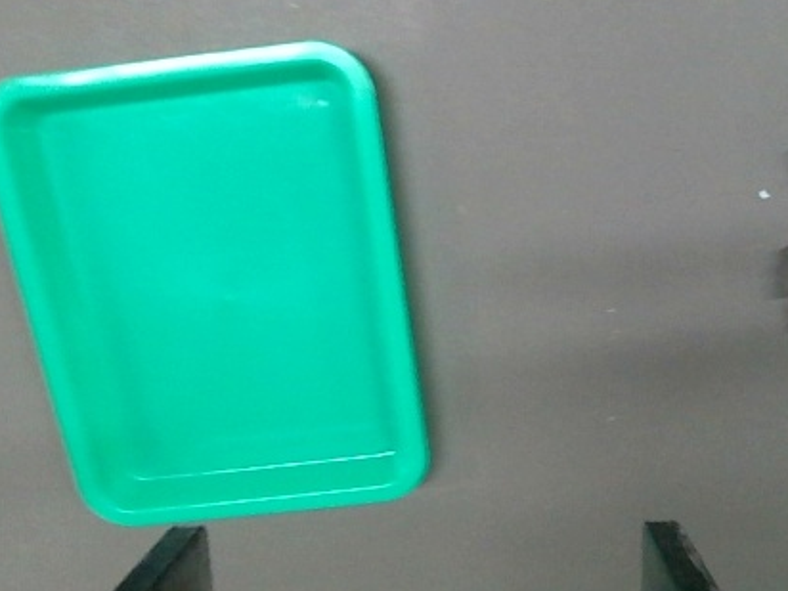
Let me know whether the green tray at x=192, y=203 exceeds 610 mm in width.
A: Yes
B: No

B: No

